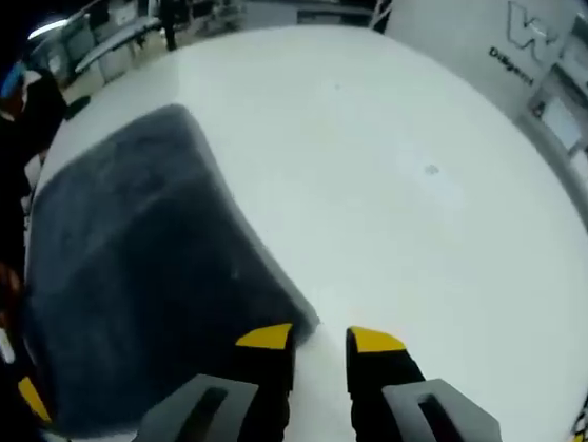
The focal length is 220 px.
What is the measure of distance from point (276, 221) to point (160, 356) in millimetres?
146

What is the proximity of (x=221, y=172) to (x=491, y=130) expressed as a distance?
0.549 m

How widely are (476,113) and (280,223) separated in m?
0.538

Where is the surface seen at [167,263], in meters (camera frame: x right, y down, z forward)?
(-0.100, 0.032, 0.153)

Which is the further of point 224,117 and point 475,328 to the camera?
point 224,117

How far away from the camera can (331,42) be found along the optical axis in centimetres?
45.8

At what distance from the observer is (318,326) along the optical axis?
0.148 metres

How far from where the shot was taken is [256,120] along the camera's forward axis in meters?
0.254

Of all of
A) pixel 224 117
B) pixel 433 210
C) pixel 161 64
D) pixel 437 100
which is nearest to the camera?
pixel 433 210

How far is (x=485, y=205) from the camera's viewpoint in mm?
212

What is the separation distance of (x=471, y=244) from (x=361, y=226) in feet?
0.432

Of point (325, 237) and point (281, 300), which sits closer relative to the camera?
point (281, 300)

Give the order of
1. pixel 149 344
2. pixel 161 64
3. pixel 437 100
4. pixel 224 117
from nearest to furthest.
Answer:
pixel 149 344, pixel 224 117, pixel 437 100, pixel 161 64

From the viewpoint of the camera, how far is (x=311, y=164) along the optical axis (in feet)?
0.725

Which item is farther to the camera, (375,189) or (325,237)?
(375,189)

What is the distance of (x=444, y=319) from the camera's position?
0.484ft

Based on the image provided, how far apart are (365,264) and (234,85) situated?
1.056 ft

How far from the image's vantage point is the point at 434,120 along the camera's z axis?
29.2cm

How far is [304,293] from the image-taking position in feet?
0.523

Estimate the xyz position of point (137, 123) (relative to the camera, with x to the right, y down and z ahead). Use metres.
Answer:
(-0.213, -0.129, 0.224)

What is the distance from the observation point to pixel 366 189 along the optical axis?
209mm

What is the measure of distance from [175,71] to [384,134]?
44.4 cm

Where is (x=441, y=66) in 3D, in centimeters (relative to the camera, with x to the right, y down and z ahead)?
(48.9, -54.4, 50.9)
